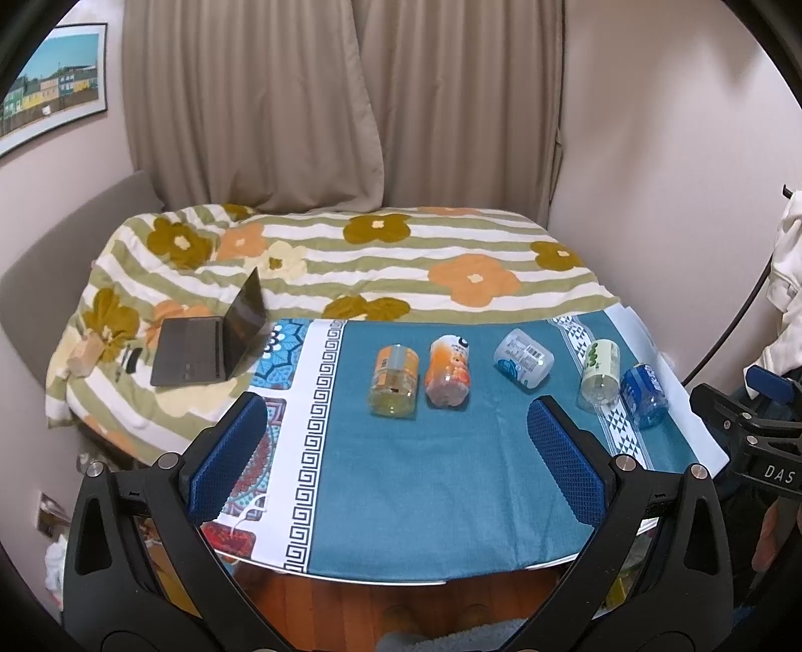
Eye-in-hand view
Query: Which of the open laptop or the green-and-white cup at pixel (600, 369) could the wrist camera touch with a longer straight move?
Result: the open laptop
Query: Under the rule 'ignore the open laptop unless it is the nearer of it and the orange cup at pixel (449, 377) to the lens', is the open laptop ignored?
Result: yes
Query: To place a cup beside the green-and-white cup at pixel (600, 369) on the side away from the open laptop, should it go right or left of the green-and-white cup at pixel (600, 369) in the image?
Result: right
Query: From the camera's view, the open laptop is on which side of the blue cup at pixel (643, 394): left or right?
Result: left
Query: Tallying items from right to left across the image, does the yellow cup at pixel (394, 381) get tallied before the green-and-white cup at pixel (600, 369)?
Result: no
